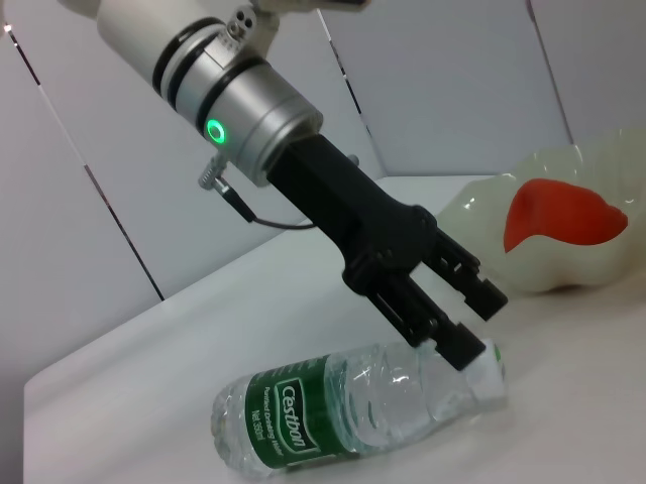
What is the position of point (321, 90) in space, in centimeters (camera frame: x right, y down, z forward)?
(-1.3, -23.1, 92.0)

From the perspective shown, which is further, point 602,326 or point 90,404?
point 90,404

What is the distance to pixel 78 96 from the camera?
2.564ft

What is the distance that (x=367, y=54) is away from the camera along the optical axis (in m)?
0.85

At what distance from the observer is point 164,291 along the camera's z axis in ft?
2.84

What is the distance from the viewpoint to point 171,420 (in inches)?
20.18

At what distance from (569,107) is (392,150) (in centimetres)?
35.2

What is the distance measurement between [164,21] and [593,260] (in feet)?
0.97

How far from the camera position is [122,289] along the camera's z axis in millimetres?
838

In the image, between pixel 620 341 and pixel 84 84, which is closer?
pixel 620 341

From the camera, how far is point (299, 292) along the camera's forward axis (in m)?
0.66

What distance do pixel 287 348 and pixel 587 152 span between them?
31.3cm

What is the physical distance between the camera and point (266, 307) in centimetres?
66.5

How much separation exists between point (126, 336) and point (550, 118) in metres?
0.56

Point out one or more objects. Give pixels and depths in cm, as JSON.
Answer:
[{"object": "bottle", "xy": [343, 413], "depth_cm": 33.7}]

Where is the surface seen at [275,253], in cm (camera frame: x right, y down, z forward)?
(-7.6, 1.4, 84.3)

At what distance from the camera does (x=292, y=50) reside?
0.89 meters

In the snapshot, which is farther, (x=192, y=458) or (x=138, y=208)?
(x=138, y=208)
